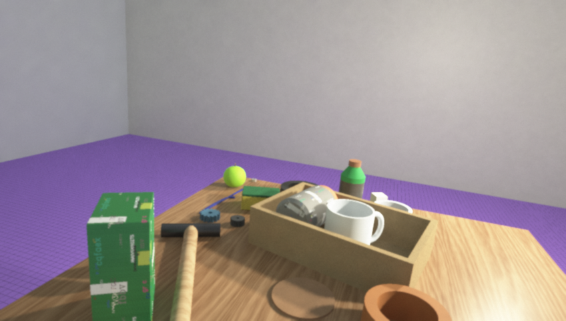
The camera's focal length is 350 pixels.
Is the bottle at pixel (352, 179) less than 200 centimetres out from the lens? Return a boolean.
True
Distance from the hammer at pixel (186, 263) to the bottle at pixel (352, 179)?
Close to 45 centimetres.
Please tell me the depth of the gear at pixel (209, 215) as seen from the camera.
The camera is 75 centimetres from the gear at pixel (209, 215).
Estimate depth: the hammer at pixel (186, 263).
Roughly 55 centimetres from the viewpoint.
